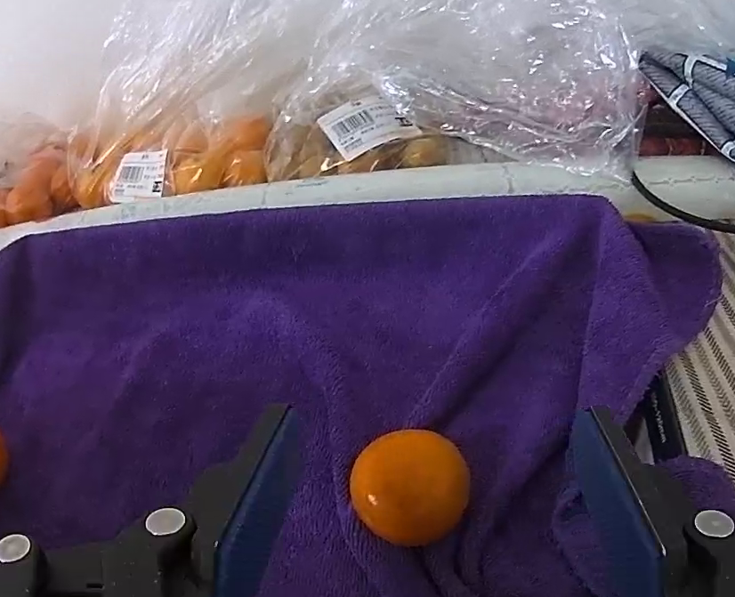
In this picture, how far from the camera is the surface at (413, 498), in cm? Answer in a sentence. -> The z-distance from the camera to the surface at (413, 498) is 14 cm.
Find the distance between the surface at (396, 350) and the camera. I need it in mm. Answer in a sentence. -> In camera coordinates, the surface at (396, 350) has a depth of 207 mm.
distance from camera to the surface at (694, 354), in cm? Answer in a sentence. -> From the lens, the surface at (694, 354) is about 19 cm away.
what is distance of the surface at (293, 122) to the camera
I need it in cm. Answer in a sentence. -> The camera is separated from the surface at (293, 122) by 31 cm.
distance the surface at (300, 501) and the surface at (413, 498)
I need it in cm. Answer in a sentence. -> The distance from the surface at (300, 501) to the surface at (413, 498) is 5 cm.
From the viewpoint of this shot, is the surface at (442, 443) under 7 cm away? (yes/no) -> no
